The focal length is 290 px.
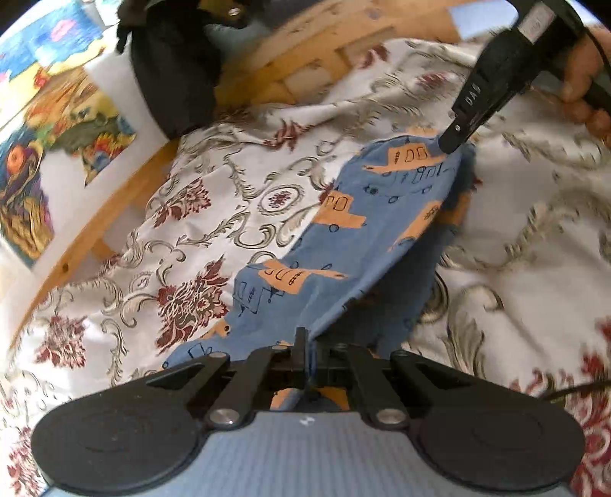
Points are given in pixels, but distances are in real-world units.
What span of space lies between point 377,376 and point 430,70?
40.2 cm

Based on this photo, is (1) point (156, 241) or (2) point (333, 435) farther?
(1) point (156, 241)

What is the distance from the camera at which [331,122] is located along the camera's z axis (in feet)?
1.339

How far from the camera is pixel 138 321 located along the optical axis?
403 mm

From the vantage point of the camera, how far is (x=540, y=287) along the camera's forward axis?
0.135 meters

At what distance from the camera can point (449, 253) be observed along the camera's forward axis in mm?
188

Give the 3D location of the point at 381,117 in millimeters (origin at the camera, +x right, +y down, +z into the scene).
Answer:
(105, -212, 358)

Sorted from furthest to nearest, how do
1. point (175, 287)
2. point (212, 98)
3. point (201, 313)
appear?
point (212, 98)
point (175, 287)
point (201, 313)

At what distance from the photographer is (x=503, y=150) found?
0.696 ft

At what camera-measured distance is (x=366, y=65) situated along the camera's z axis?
0.373m

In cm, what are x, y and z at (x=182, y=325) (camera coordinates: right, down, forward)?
(-16.6, 7.9, 34.4)

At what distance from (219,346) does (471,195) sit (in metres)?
0.265

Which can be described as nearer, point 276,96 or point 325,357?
point 325,357

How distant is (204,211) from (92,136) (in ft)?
1.787

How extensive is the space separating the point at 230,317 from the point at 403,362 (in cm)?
21.0

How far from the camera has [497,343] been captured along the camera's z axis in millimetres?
133

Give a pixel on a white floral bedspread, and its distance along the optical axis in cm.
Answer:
[214, 214], 51.2 cm

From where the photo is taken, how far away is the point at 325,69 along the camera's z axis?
540 millimetres
